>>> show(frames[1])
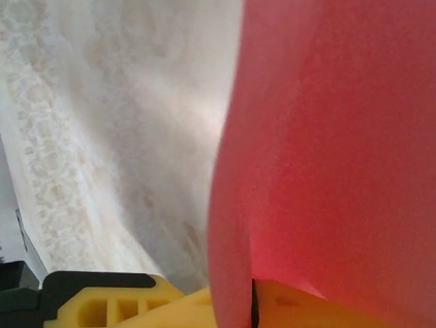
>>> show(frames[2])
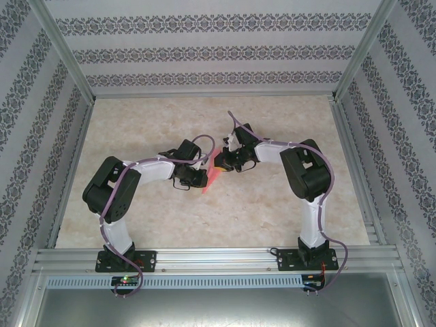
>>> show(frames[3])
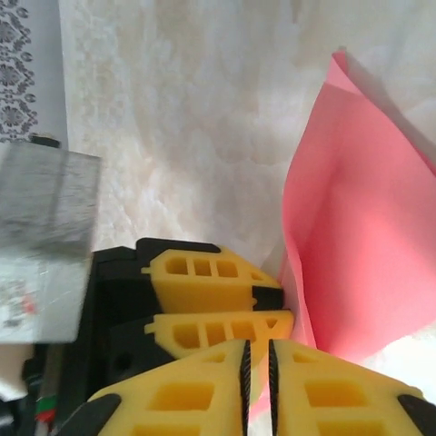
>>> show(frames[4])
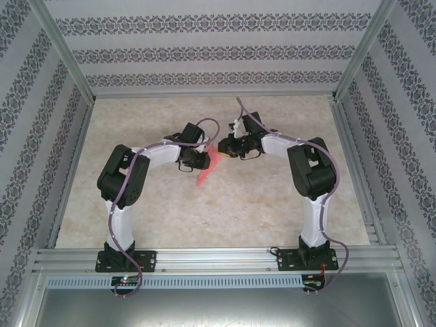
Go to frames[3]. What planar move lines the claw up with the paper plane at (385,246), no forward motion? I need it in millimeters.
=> Right: 44mm; up: 11mm.
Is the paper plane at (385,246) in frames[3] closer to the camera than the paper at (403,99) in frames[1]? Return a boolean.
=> False
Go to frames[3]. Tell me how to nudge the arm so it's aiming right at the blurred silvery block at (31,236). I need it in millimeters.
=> Left: 52mm; up: 34mm.
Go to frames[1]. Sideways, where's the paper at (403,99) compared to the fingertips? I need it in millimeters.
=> Right: 27mm.
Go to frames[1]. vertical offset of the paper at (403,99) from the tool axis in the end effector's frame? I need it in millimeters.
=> Up: 48mm.
